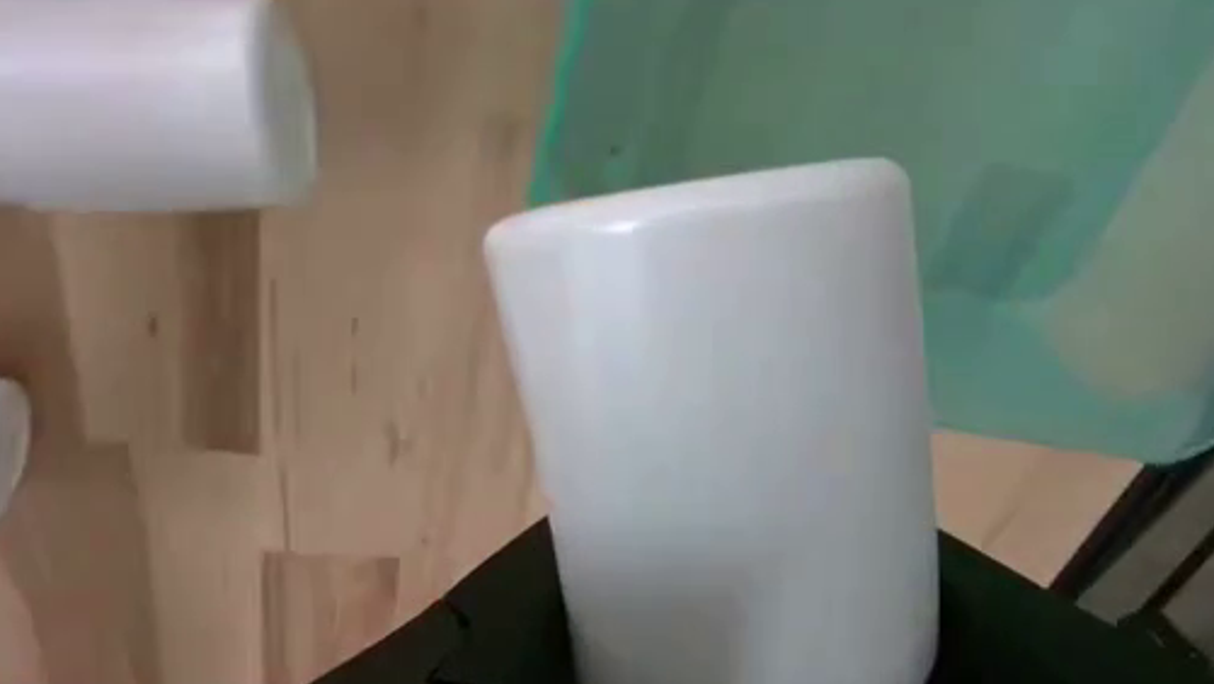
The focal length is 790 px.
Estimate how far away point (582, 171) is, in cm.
19.9
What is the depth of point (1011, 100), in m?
0.207
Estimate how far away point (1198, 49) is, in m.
0.209
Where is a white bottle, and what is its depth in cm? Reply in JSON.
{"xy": [711, 297], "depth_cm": 6.4}
